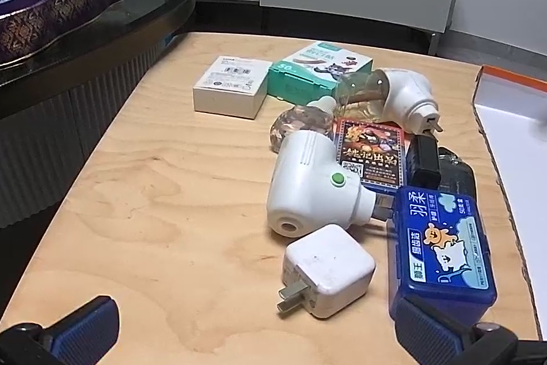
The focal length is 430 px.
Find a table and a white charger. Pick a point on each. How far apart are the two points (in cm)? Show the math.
Table: at (156, 176), depth ≈ 31.8 cm
White charger: at (329, 271), depth ≈ 22.4 cm
Offset in the image plane ≈ 12.7 cm
Depth offset = 31.8 - 22.4 = 9.4 cm
Total distance = sqrt(offset in the image plane^2 + depth offset^2) = sqrt(12.7^2 + 9.4^2) = 15.8 cm
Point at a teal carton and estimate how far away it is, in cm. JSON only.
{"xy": [318, 70], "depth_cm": 39.5}
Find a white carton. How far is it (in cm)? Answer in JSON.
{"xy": [231, 85], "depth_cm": 37.6}
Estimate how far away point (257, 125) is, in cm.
37.6
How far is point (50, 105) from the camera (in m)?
0.418
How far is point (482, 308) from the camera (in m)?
0.211
